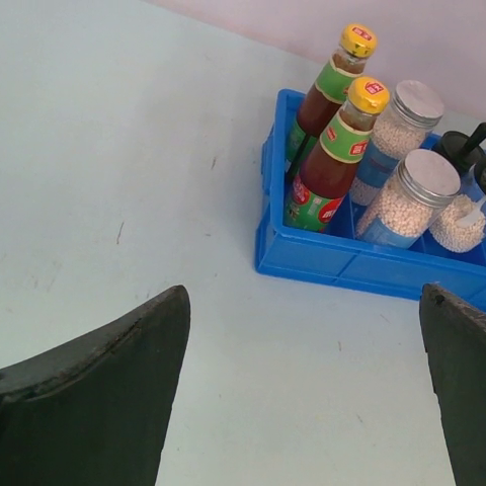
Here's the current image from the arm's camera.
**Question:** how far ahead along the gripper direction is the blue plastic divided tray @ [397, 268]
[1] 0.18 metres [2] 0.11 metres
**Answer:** 1

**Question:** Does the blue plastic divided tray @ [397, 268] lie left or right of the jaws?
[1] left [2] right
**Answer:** 2

